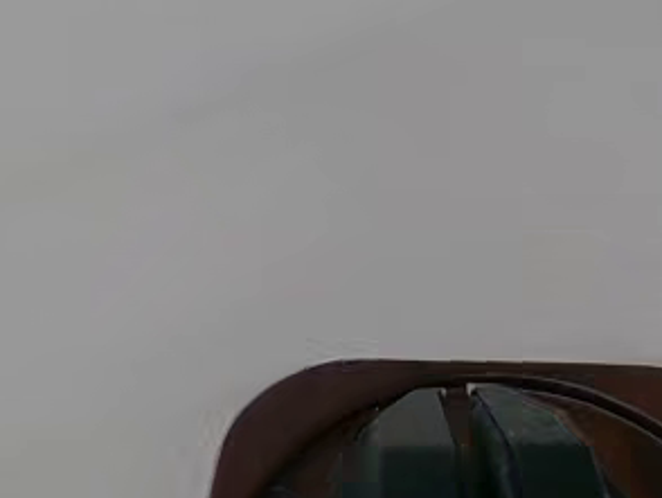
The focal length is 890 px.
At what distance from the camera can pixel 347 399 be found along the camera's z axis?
14.4 cm

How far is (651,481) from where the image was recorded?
0.13 meters

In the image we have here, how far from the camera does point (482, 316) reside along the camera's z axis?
0.17 meters

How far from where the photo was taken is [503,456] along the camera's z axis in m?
0.07

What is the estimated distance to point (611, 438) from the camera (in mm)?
136

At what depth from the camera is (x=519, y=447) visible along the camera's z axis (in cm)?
7.2

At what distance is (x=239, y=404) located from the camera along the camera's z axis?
0.532ft

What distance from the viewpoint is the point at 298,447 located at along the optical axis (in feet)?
0.46
